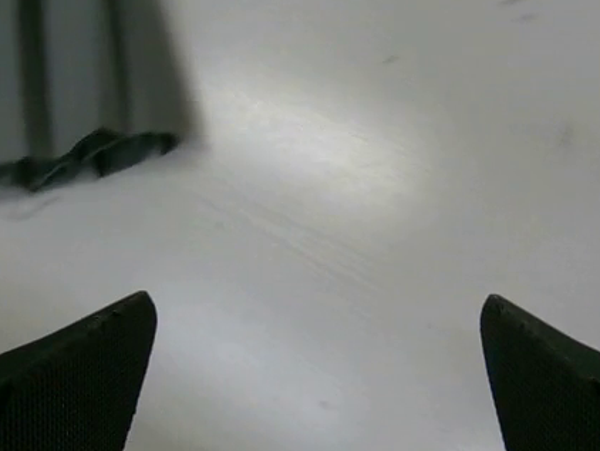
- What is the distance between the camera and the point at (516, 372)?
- approx. 4.5 inches
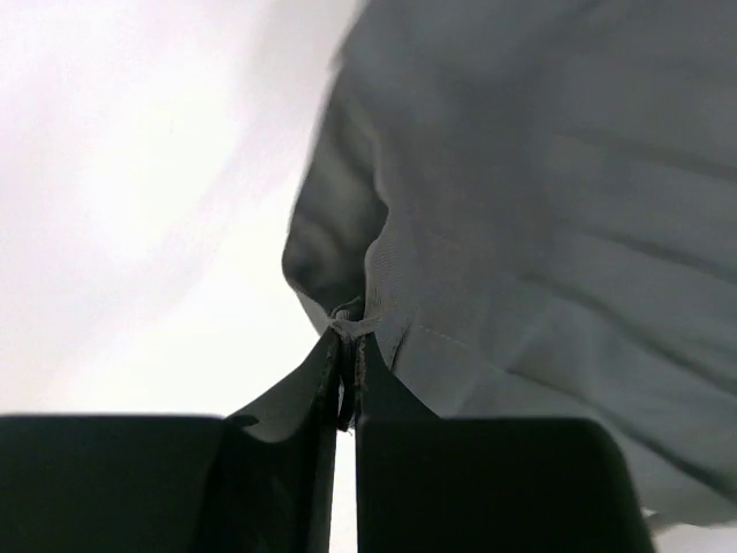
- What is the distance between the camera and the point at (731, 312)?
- approx. 10.7 inches
